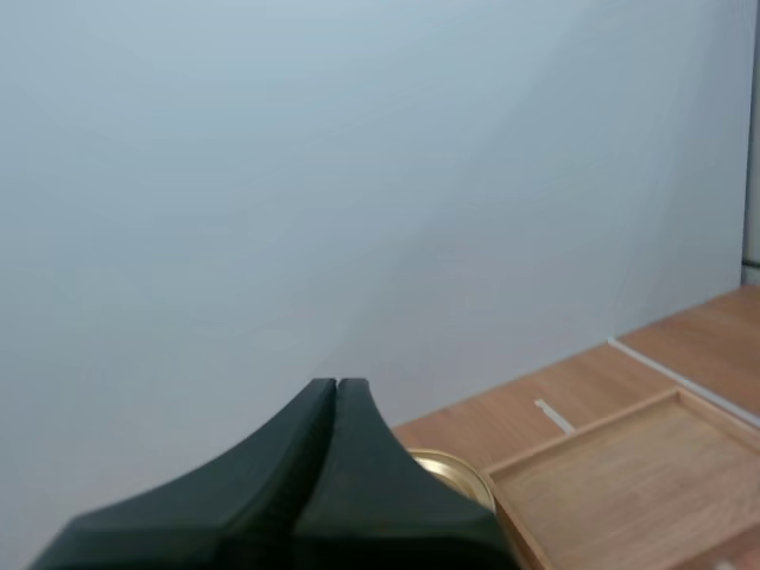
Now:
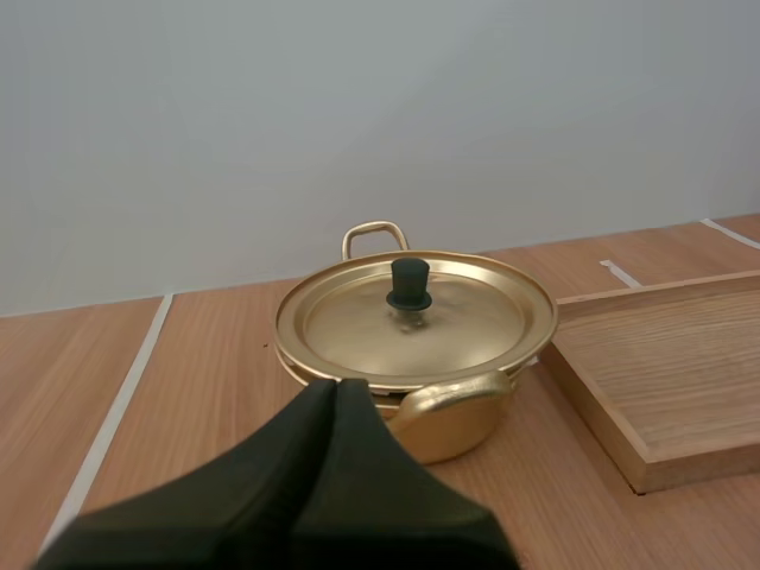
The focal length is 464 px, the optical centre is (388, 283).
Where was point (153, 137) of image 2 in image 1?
[168, 389]
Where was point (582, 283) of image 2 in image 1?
[523, 429]
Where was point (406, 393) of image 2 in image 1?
out of view
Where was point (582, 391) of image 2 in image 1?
[528, 551]
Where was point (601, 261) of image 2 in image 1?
[535, 402]
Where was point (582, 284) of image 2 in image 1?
[523, 430]
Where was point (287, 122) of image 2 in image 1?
[271, 355]
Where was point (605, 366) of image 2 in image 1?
[544, 519]
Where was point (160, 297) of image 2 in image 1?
hidden
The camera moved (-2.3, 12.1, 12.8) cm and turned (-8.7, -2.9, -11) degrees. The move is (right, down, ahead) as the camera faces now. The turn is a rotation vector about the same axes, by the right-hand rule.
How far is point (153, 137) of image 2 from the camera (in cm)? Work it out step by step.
In image 1: (168, 389)
Lens distortion: small
Corrected for the turn = (168, 389) rotated by (8.7, 2.9, 11) degrees = (190, 276)
Disparity in y = 276 - 137 = 139 px
Pixels from centre = 276 - 283 = -7 px
Depth = (focal length * move down - pixels from centre * move ahead) / disparity = (464 * 12.1 - (-7) * 12.8) / 139 = (5614.4 - (-89.6)) / 139 = 5704 / 139 = 41.0 cm
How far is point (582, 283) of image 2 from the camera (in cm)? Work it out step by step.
In image 1: (523, 429)
Lens distortion: small
Corrected for the turn = (523, 429) rotated by (8.7, 2.9, 11) degrees = (520, 381)
Disparity in y = 381 - 283 = 98 px
Pixels from centre = 381 - 283 = 98 px
Depth = (focal length * move down - pixels from centre * move ahead) / disparity = (464 * 12.1 - 98 * 12.8) / 98 = (5614.4 - 1254.4) / 98 = 4360 / 98 = 44.5 cm
